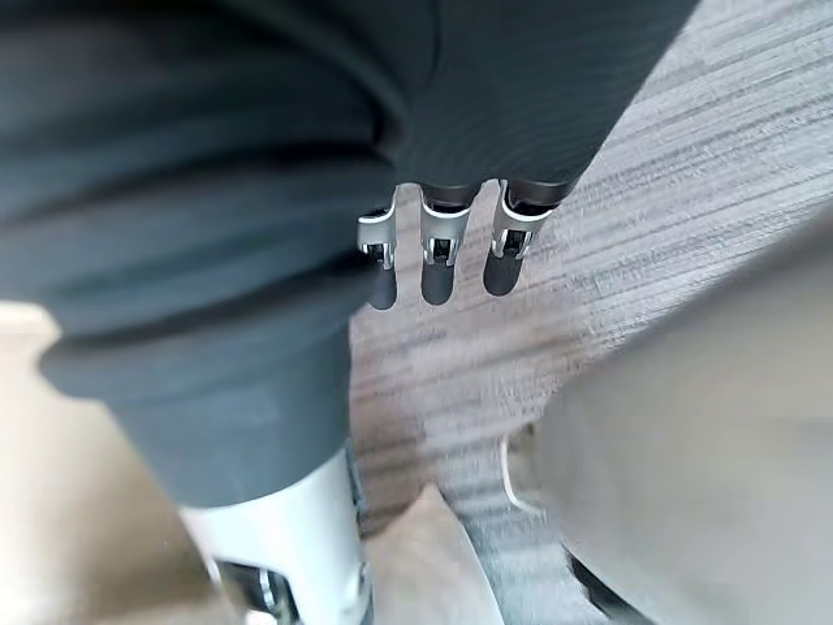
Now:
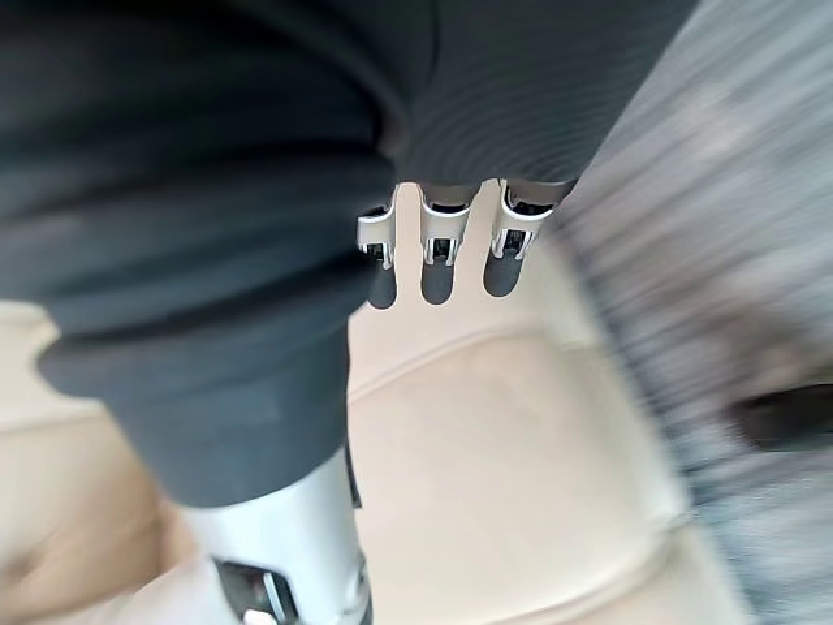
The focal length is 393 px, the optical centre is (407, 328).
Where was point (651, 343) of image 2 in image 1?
hidden
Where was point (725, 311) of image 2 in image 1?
[398, 383]
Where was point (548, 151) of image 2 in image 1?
on the gripper
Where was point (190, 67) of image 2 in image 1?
on the gripper
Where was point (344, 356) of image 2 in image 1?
on the gripper
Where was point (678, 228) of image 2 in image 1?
hidden
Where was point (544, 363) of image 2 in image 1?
hidden
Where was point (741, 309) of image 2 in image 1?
[408, 383]
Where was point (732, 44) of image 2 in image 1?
hidden
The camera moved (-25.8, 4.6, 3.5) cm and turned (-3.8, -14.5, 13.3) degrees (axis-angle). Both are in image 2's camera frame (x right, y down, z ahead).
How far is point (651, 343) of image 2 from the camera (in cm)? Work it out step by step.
Match in image 1: hidden, so can't triangulate
Depth: about 53.8 cm
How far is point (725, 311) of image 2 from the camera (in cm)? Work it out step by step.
Match in image 1: (398, 383)
Lens distortion: small
Without the rotation = (398, 383) rotated by (3.8, 14.5, -13.3) degrees = (508, 347)
Disparity in x = 508 - 725 = -217 px
Pixels from centre = 508 - 407 = 101 px
Depth = (focal length * move right - pixels from centre * move ahead) / disparity = (393 * (-25.8) - 101 * 3.5) / (-217) = (-10139.4 - 353.5) / (-217) = -10492.9 / (-217) = 48.4 cm
